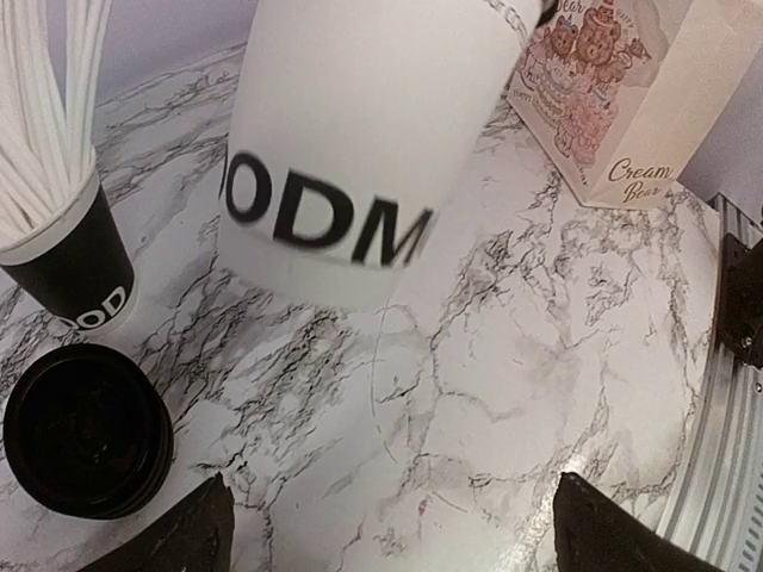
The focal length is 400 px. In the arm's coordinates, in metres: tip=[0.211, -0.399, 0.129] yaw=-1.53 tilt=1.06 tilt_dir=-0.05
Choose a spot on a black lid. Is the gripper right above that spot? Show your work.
Black lid: at (86, 423)
Where the gripper would land: (359, 525)
Error right in the image ~ -0.148 m
Error up in the image ~ 0.030 m
Image right, in the arm's axes = (cos(yaw), sin(yaw)) = (cos(-1.53), sin(-1.53)) = (0.041, -0.999)
Image up, in the arm's axes = (-sin(yaw), cos(yaw)) = (0.999, 0.041)
Move = error right * image right + error up * image up = -0.148 * (0.041, -0.999) + 0.030 * (0.999, 0.041) = (0.024, 0.149) m
Target = tip + move = (0.211, -0.399) + (0.024, 0.149) = (0.235, -0.250) m
Distance to move = sqrt(0.024**2 + 0.149**2) = 0.151 m
Lined up (within 0.02 m)? 0.151 >= 0.02, so no
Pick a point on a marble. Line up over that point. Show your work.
Marble: at (403, 435)
Where the gripper would land: (359, 525)
Error right in the image ~ 0.024 m
Error up in the image ~ 0.052 m
Image right, in the arm's axes = (cos(yaw), sin(yaw)) = (cos(-1.53), sin(-1.53)) = (0.041, -0.999)
Image up, in the arm's axes = (-sin(yaw), cos(yaw)) = (0.999, 0.041)
Move = error right * image right + error up * image up = 0.024 * (0.041, -0.999) + 0.052 * (0.999, 0.041) = (0.053, -0.022) m
Target = tip + move = (0.211, -0.399) + (0.053, -0.022) = (0.264, -0.421) m
Distance to move = sqrt(0.053**2 + (-0.022)**2) = 0.057 m
Already lined up (within 0.02 m)? 0.057 >= 0.02, so no
